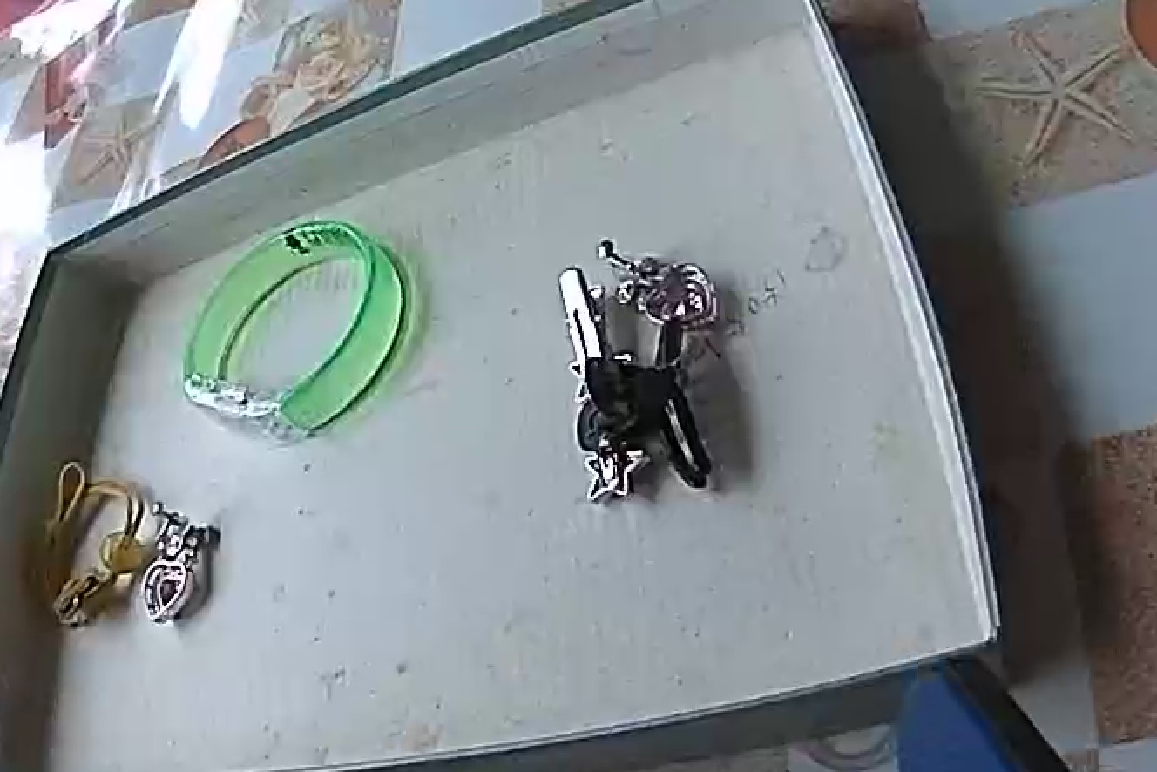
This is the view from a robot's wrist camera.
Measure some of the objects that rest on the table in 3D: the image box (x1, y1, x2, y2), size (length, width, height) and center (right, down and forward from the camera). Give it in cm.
1. metal hair clip: [559, 242, 714, 502]; [6.6, 3.5, 2.4]; [1.5, -0.5, 26.2] cm

